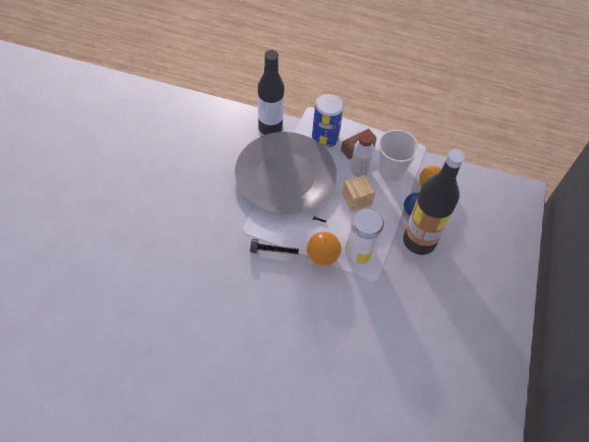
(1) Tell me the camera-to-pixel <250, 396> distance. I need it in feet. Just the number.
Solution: 3.8
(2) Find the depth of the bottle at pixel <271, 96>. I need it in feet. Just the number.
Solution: 4.5
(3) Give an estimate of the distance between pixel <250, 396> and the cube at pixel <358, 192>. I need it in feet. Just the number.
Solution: 1.6
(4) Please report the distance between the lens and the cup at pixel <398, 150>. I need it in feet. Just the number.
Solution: 4.7
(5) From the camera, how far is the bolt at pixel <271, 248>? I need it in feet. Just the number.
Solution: 4.2
